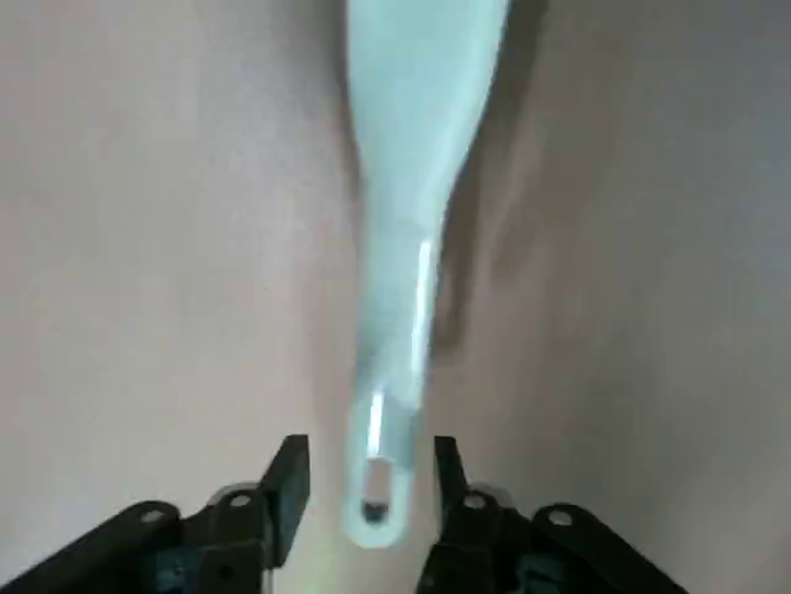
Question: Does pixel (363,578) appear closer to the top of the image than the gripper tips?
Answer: no

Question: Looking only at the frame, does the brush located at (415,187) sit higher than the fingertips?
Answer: yes

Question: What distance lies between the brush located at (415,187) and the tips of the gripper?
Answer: 0.087 meters

